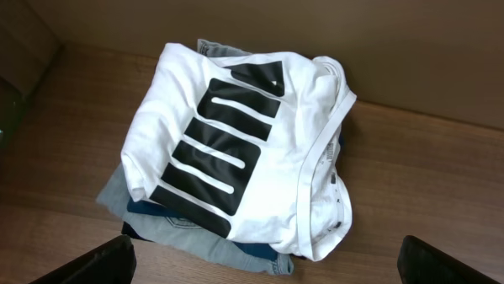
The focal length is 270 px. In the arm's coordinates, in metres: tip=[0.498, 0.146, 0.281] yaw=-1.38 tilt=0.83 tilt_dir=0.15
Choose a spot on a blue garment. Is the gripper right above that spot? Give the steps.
Blue garment: pixel (260, 249)
Spot straight below the gripper: (259, 256)
Offset right in the image ≈ 0.000 m
Offset up in the image ≈ 0.007 m
Image right, in the arm's axes = (cos(yaw), sin(yaw)) = (cos(-1.38), sin(-1.38)) = (0.190, -0.982)
Image up, in the arm's axes = (-sin(yaw), cos(yaw)) = (0.982, 0.190)
Move = offset right * image right + offset up * image up = 0.000 * (0.190, -0.982) + 0.007 * (0.982, 0.190) = (0.007, 0.001) m
Goal = tip + move = (0.498, 0.146) + (0.007, 0.001) = (0.505, 0.147) m
Distance to move = sqrt(0.007^2 + 0.001^2) = 0.007 m
Lined up (within 0.02 m)? 0.007 < 0.02, so yes
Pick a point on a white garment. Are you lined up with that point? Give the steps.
White garment: pixel (280, 109)
Spot straight below the gripper: (259, 256)
Offset right in the image ≈ 0.019 m
Offset up in the image ≈ 0.151 m
Image right, in the arm's axes = (cos(yaw), sin(yaw)) = (cos(-1.38), sin(-1.38)) = (0.190, -0.982)
Image up, in the arm's axes = (-sin(yaw), cos(yaw)) = (0.982, 0.190)
Move = offset right * image right + offset up * image up = 0.019 * (0.190, -0.982) + 0.151 * (0.982, 0.190) = (0.152, 0.010) m
Goal = tip + move = (0.498, 0.146) + (0.152, 0.010) = (0.650, 0.156) m
Distance to move = sqrt(0.152^2 + 0.010^2) = 0.152 m
Lined up (within 0.02 m)? 0.152 >= 0.02, so no
